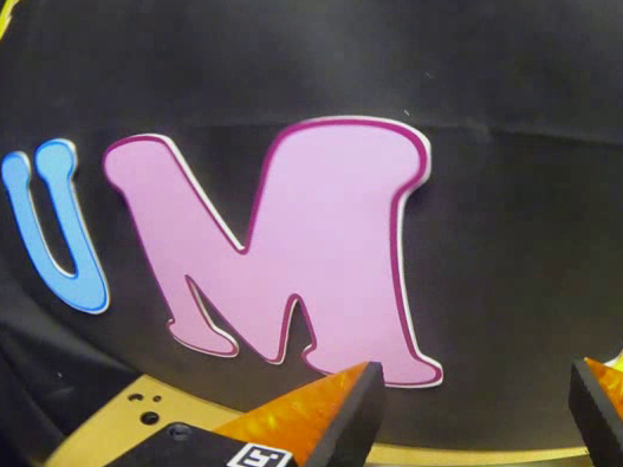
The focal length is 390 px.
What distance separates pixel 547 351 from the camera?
0.29 m

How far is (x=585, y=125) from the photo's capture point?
0.625 feet

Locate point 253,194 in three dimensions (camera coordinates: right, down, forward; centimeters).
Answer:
(-4.9, -3.5, 31.4)

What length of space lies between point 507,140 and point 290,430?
0.23m

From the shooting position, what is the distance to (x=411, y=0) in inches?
8.02

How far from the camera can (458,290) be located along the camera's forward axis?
289mm

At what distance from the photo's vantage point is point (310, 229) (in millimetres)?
309

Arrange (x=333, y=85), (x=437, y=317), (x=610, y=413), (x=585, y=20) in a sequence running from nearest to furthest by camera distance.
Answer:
1. (x=610, y=413)
2. (x=585, y=20)
3. (x=333, y=85)
4. (x=437, y=317)

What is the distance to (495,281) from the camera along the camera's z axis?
0.892 ft

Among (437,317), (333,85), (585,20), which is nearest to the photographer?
(585,20)

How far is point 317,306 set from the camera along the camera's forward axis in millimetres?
349

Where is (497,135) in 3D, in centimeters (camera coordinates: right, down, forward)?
(11.9, -7.5, 22.1)

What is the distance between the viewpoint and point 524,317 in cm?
27.8

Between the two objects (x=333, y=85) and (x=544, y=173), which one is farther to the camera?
(x=333, y=85)

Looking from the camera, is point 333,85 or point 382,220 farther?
point 382,220

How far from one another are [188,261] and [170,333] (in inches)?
6.90

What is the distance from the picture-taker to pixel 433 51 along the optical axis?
0.21 metres

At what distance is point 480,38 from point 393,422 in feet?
1.60

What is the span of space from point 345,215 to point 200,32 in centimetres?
21.5

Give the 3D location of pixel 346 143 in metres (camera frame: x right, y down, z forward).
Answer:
(0.023, -0.071, 0.264)

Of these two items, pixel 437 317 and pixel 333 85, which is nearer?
pixel 333 85

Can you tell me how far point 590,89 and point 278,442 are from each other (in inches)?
10.58

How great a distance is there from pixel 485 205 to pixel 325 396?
19.2 centimetres
